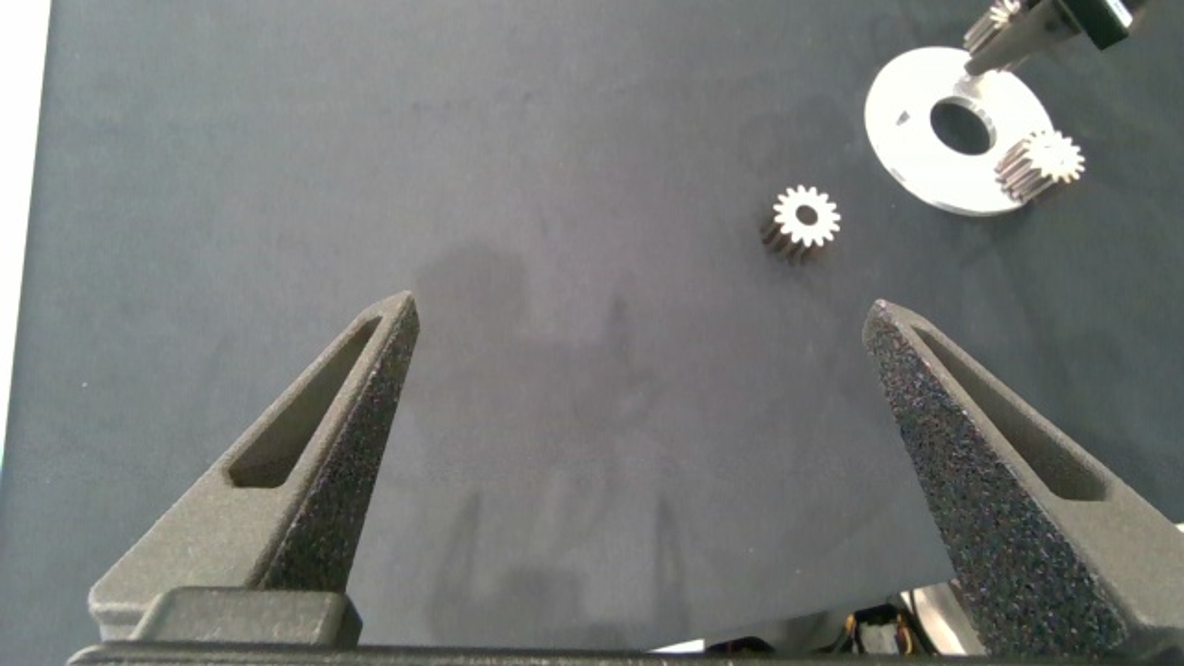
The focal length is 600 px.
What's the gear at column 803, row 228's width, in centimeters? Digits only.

3.9

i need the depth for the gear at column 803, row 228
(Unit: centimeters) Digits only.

37.0

